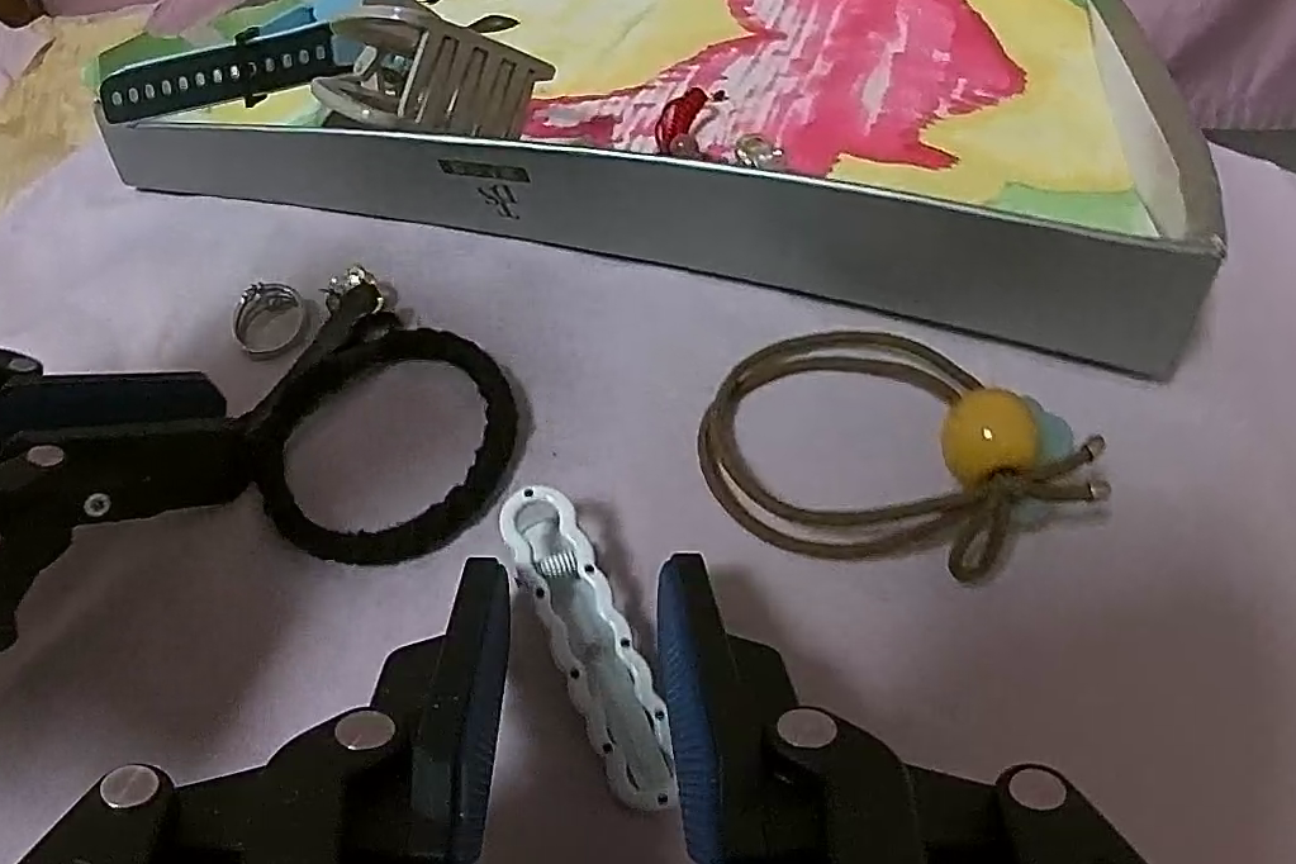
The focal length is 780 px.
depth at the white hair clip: 12.1 centimetres
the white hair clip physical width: 1.4 centimetres
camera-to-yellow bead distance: 11.6 centimetres
